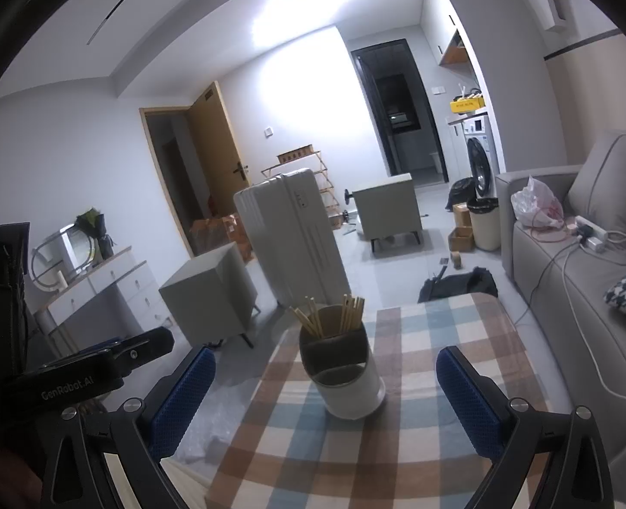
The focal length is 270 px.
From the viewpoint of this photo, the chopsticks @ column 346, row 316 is 0.42 m away.
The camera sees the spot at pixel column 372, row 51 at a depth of 2.63 m.
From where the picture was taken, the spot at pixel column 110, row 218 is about 1.80 m away.
